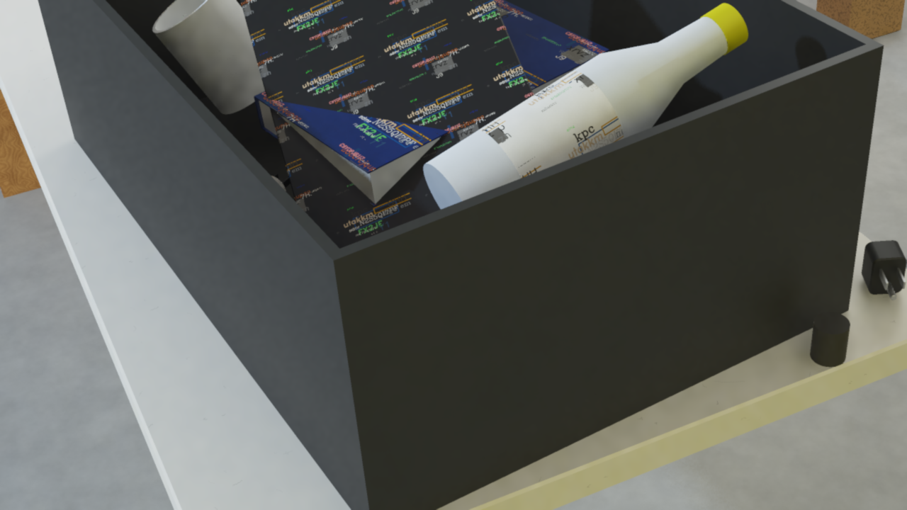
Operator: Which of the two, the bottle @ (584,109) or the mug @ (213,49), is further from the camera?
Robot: The mug
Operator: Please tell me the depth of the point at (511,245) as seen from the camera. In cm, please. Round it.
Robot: 81 cm
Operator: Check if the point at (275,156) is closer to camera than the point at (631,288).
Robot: No
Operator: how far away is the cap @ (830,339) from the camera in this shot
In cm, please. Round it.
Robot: 96 cm
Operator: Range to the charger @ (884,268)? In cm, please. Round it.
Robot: 102 cm
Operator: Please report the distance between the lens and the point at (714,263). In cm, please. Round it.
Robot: 92 cm
